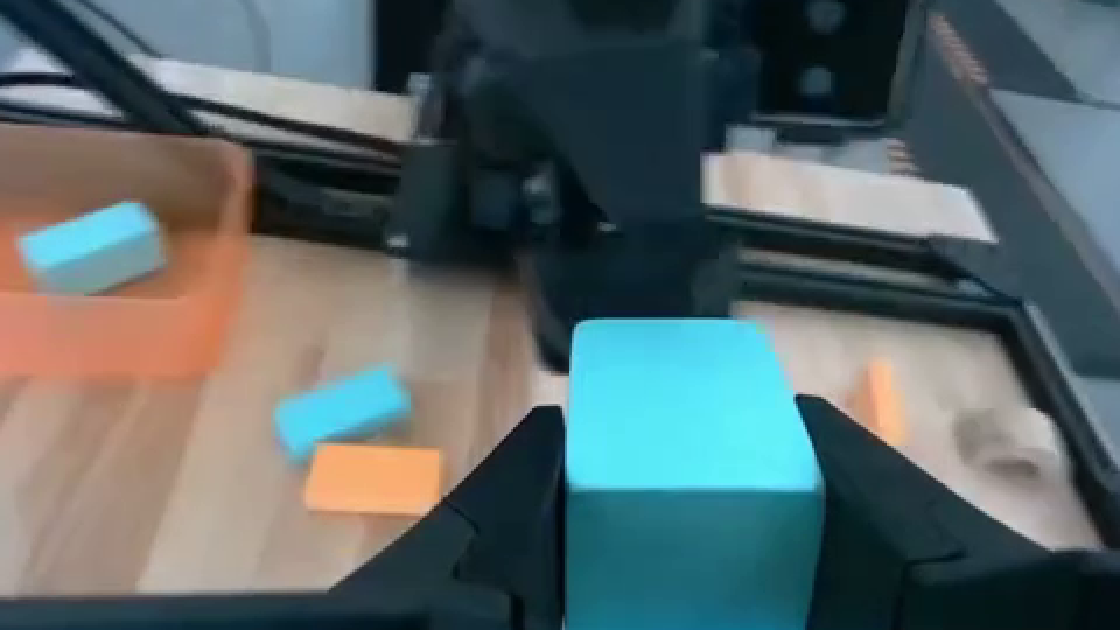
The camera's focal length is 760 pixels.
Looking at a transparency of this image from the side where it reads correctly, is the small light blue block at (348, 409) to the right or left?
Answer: left
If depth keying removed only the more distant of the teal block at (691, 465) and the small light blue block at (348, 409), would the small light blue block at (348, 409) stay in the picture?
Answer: no
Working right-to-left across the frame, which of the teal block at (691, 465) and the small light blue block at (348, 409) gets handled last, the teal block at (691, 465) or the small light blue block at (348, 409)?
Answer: the small light blue block
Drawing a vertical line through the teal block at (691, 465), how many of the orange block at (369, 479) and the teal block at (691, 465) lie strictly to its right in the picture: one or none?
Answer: none
